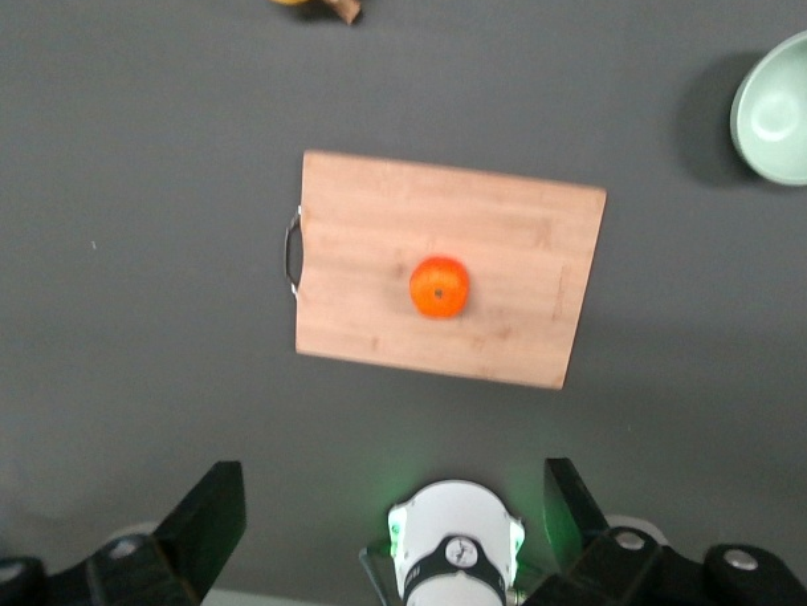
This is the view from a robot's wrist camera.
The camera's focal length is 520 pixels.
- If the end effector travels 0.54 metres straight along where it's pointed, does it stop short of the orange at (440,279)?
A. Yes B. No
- B. No
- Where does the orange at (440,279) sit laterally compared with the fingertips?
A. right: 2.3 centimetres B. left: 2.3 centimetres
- A. right: 2.3 centimetres
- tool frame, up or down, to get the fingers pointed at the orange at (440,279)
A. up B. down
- A. up
